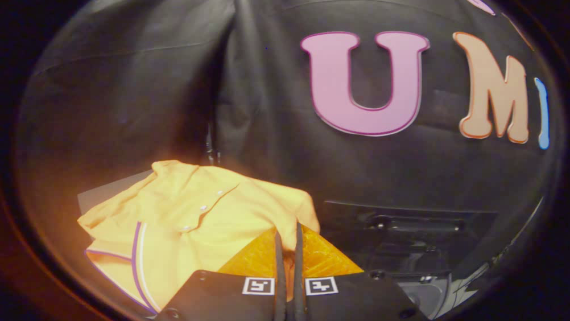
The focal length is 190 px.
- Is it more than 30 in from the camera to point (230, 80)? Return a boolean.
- False
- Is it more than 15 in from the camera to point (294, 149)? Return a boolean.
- True
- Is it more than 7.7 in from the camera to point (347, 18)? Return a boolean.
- True
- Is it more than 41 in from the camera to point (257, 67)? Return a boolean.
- False
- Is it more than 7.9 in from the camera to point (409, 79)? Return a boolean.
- True
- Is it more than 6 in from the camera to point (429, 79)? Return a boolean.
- True
